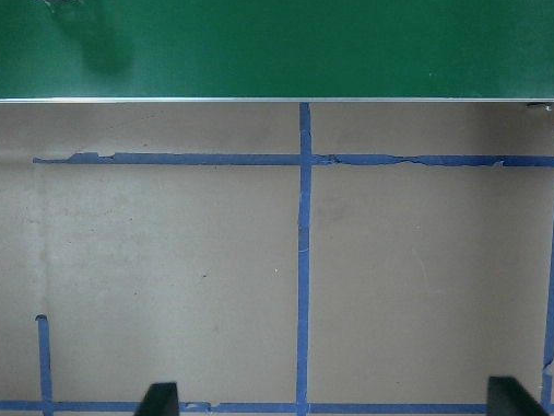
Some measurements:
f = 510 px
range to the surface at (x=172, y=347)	0.491 metres.
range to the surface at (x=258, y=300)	0.483 metres.
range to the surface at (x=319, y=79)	0.385 metres.
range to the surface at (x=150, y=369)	0.494 metres.
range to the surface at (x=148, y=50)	0.387 metres.
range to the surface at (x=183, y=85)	0.388 metres.
